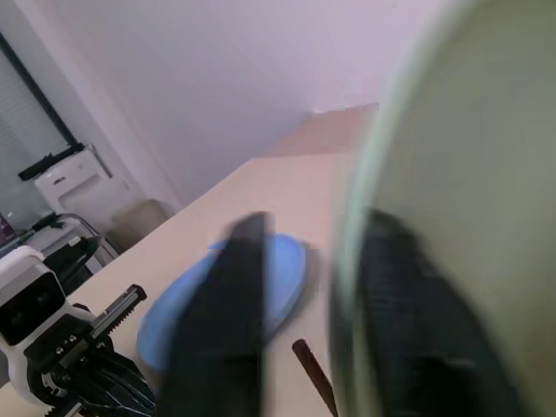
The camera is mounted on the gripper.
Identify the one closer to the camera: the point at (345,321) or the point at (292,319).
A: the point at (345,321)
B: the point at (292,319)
A
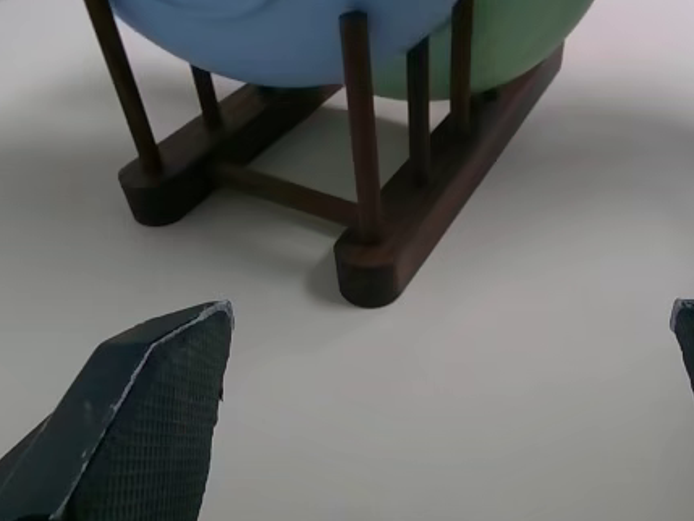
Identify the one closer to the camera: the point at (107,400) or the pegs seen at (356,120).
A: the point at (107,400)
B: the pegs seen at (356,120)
A
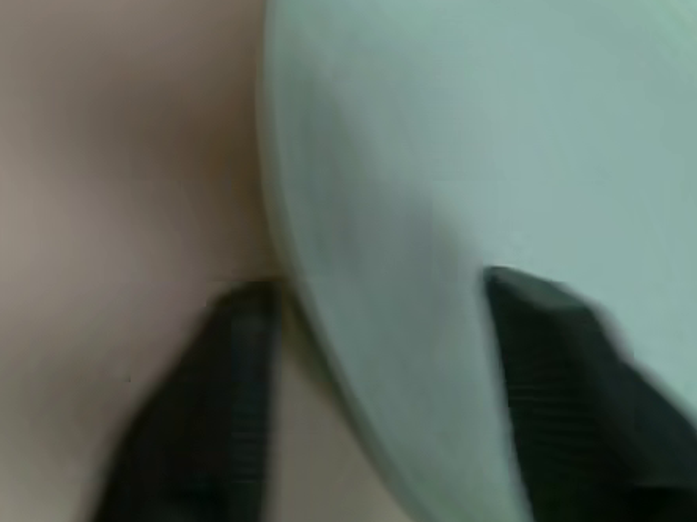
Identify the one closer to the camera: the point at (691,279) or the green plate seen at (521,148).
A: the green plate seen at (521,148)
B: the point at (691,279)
A
